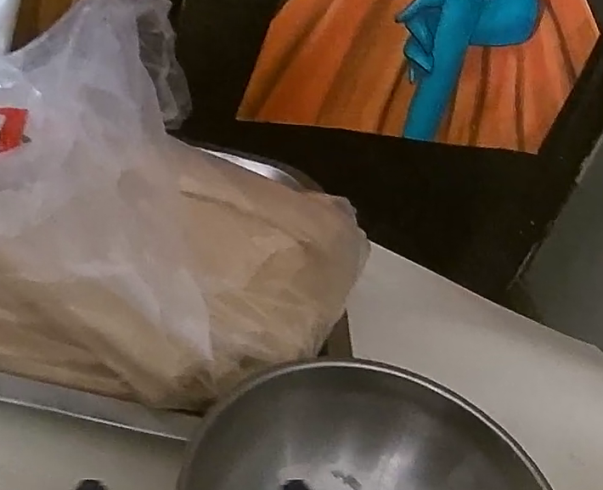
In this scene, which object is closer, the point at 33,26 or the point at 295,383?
the point at 295,383

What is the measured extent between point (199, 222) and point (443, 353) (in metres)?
0.15

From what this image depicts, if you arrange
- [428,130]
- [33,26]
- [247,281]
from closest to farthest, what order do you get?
[247,281] < [33,26] < [428,130]

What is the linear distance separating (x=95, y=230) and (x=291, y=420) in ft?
0.29

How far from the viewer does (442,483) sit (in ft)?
0.66

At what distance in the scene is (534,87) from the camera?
91.9 centimetres

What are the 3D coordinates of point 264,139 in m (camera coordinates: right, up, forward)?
(-0.040, 0.121, 0.723)

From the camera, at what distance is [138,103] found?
227mm

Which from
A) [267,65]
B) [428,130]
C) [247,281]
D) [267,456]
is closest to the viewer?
[267,456]

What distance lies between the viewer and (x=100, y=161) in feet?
0.68

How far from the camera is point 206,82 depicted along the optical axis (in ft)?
2.08

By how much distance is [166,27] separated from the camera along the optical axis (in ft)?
0.92

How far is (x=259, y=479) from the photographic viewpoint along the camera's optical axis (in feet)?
0.60

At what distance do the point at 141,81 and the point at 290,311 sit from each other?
10.4cm

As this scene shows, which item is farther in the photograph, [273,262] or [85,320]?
[273,262]

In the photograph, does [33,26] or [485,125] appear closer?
[33,26]

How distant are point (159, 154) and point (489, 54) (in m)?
0.71

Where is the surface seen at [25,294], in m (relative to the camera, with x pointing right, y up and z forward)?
(-0.091, -0.015, 0.195)

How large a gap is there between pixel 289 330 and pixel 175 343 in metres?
0.04

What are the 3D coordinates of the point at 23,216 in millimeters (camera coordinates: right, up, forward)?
(-89, 11, 193)

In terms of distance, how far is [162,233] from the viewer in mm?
209

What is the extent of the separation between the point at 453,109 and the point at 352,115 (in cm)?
17.6

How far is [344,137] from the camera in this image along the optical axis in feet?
2.57
